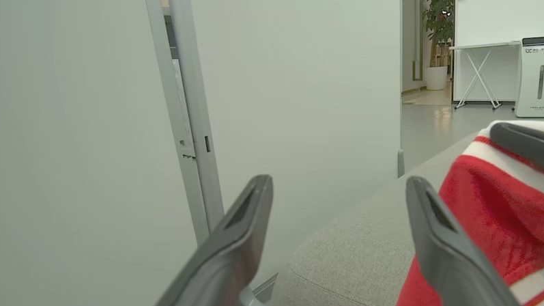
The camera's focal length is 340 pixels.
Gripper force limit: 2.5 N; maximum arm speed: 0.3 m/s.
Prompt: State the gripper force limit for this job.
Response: The gripper force limit is 2.5 N.

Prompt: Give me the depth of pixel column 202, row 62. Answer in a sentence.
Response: The camera is 28.4 in from pixel column 202, row 62.

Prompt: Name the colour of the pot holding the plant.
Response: White

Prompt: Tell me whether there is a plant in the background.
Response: Yes, there is a leafy plant in the background.

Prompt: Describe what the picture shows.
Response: A two-fingered gripper is held over a rounded, fabric-covered surface with a striped cloth on it, beside pale panels, with a room and a potted plant in the background.

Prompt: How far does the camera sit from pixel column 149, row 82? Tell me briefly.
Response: 25.7 in, roughly.

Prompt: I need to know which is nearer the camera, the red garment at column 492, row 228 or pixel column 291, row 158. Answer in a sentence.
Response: The red garment at column 492, row 228 sits closer.

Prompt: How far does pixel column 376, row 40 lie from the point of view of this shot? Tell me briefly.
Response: Close to 46.1 in.

